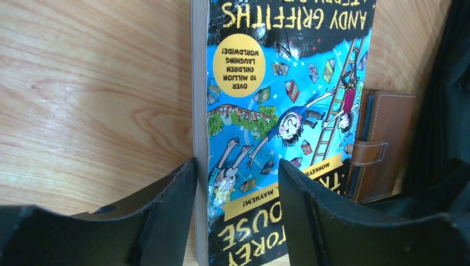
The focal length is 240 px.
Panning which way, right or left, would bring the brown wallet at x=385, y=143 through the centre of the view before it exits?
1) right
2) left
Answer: 1
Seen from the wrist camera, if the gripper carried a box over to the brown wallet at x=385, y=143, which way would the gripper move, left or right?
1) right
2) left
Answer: 1
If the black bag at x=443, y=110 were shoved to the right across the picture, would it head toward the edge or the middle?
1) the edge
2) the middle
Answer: 1
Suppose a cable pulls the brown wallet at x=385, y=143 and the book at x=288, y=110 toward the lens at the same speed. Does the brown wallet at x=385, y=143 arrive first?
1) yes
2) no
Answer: 2
